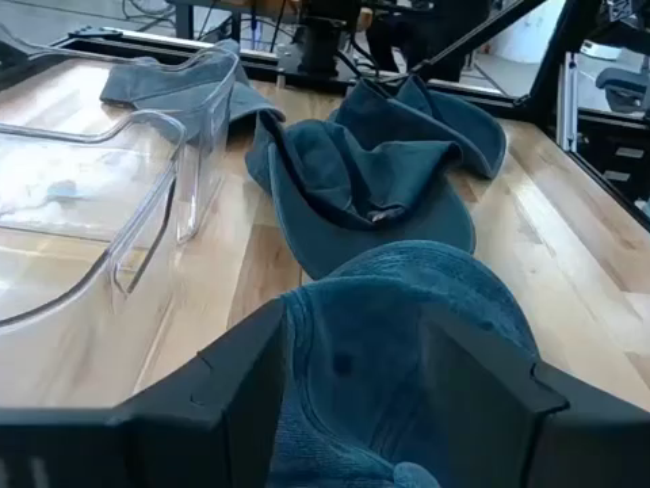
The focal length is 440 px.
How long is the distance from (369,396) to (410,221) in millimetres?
202

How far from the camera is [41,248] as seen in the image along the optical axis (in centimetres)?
30.3

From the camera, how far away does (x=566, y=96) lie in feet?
2.23

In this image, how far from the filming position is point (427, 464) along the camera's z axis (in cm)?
17.0

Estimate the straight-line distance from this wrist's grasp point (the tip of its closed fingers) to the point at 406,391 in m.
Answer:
0.10

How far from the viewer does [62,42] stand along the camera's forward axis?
66.3 centimetres

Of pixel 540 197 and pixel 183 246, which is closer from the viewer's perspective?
pixel 183 246

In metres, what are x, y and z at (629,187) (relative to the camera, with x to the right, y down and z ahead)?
(0.556, -0.103, 0.799)

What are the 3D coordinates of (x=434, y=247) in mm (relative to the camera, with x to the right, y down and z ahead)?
(74, 2, 298)

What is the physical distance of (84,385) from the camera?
0.733 ft

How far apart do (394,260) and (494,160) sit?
1.047ft

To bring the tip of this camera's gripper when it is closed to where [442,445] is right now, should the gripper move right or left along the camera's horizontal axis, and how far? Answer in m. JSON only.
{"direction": "right", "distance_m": 0.038}

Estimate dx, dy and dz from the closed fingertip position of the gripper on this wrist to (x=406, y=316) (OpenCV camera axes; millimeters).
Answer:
(29, 14, 98)

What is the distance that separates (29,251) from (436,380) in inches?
12.11

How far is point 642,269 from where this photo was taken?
40.6 centimetres

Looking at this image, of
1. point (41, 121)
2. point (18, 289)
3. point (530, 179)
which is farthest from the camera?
point (530, 179)

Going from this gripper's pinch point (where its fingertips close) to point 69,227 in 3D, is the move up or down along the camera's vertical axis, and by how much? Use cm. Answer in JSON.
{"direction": "up", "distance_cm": 3.3}

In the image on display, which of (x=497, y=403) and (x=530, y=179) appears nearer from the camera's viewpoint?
(x=497, y=403)

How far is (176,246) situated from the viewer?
32.8 centimetres

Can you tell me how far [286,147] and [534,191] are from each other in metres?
0.31

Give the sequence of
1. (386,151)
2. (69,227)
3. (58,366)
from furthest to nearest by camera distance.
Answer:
(386,151), (69,227), (58,366)

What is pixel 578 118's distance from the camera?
741 mm

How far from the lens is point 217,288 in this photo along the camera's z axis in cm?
29.8

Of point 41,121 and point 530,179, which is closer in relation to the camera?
point 41,121

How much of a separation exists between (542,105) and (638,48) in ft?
0.53

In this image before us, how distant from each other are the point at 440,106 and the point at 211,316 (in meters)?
0.44

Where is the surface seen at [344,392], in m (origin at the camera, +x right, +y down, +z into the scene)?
(0.008, 0.061, 0.181)
